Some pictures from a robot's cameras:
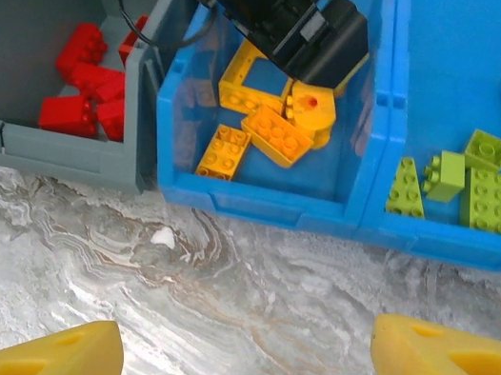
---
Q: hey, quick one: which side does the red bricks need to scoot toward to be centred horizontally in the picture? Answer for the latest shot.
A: right
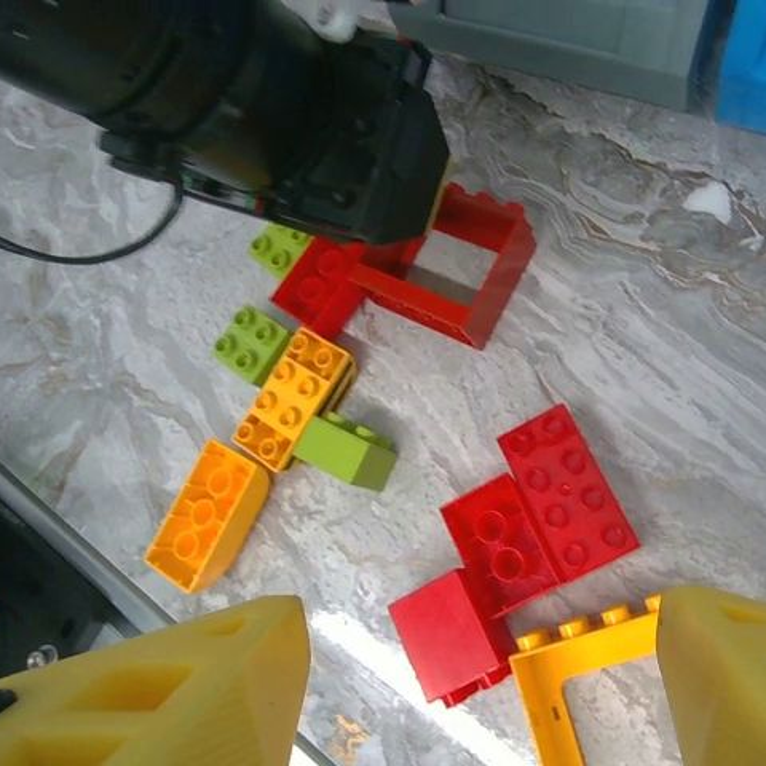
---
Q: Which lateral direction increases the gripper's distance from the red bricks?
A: left
